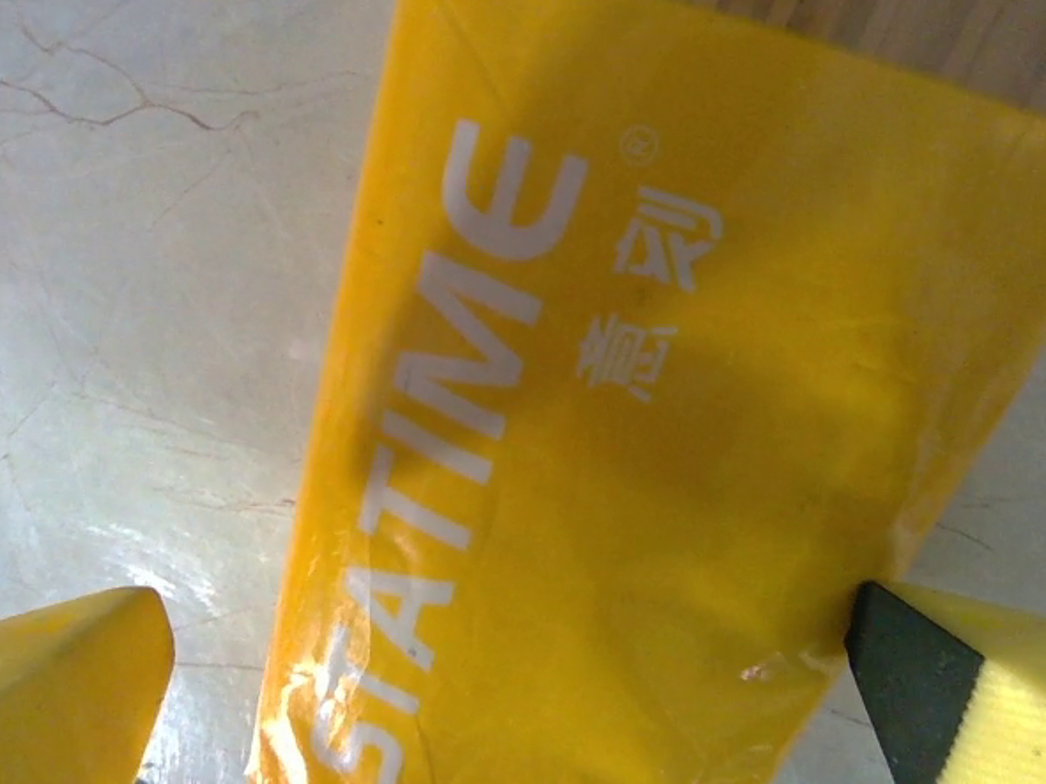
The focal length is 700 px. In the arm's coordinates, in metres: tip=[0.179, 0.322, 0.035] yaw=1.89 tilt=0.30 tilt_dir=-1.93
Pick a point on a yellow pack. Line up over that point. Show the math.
Yellow pack: pixel (707, 287)
Spot straight below the gripper: (510, 623)
Gap right in the picture ≈ 0.022 m
Gap up in the picture ≈ 0.047 m
Picture right, in the arm's axes = (cos(yaw), sin(yaw)) = (cos(1.89), sin(1.89)) = (-0.314, 0.949)
Picture up, in the arm's axes = (-sin(yaw), cos(yaw)) = (-0.949, -0.314)
Move = gap right × picture right + gap up × picture up = 0.022 × (-0.314, 0.949) + 0.047 × (-0.949, -0.314) = (-0.052, 0.006) m
New position = tip + move = (0.179, 0.322) + (-0.052, 0.006) = (0.127, 0.328) m
Length of the move = √((-0.052)² + 0.006²) = 0.052 m
Already lined up (within 0.02 m)? 0.052 ≥ 0.02, so no
